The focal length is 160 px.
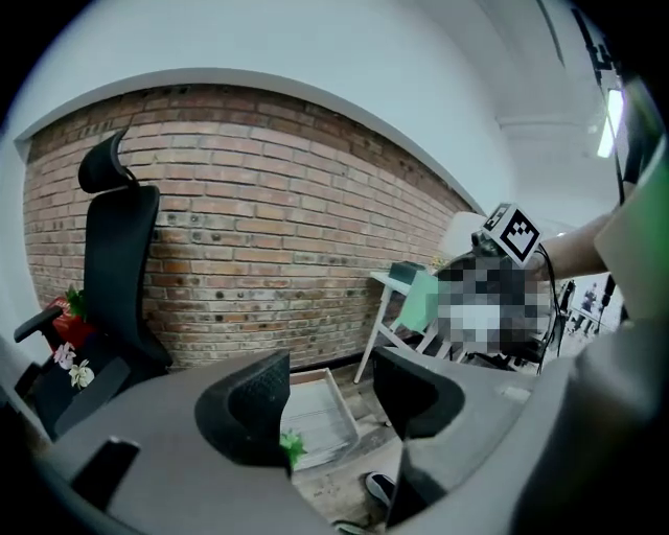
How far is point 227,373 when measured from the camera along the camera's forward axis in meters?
0.061

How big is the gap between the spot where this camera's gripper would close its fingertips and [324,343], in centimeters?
91.4

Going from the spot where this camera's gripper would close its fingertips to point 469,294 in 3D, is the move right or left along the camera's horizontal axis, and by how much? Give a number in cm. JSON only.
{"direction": "right", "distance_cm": 18.4}

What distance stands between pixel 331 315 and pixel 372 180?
2.450 feet

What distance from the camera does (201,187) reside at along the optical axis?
43.9 cm

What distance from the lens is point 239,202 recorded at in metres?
0.520

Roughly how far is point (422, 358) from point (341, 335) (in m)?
0.963

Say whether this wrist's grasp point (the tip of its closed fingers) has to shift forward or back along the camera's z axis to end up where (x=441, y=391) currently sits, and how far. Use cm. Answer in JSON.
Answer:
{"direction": "back", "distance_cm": 5.9}

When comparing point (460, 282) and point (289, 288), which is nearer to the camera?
point (460, 282)

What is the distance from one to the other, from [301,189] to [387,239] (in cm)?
53.8

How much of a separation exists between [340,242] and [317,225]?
0.144 meters

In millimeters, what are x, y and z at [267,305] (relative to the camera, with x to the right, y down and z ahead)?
(-307, 170, 690)

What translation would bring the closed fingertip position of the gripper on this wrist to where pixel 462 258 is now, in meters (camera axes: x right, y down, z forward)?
(0.230, -0.072, 0.137)

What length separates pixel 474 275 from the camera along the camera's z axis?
0.608 feet

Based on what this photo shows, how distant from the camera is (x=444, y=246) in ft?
1.740

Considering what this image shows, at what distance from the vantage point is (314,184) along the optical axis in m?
0.615

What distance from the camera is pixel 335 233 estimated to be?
724 mm

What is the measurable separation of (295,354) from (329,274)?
1.737 feet

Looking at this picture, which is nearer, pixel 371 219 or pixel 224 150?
pixel 224 150

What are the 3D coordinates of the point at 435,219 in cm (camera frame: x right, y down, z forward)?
(74.4, -36.0, 102.7)

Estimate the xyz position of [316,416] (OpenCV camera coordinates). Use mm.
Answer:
(-62, 516, 434)

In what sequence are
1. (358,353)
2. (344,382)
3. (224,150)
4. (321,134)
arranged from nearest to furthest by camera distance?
(224,150), (321,134), (344,382), (358,353)

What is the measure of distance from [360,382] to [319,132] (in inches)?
57.08

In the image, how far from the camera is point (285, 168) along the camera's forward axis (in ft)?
1.797

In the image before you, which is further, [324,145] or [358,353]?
[358,353]

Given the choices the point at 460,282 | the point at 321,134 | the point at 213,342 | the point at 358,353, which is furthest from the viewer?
the point at 358,353

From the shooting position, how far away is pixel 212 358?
64.0 centimetres
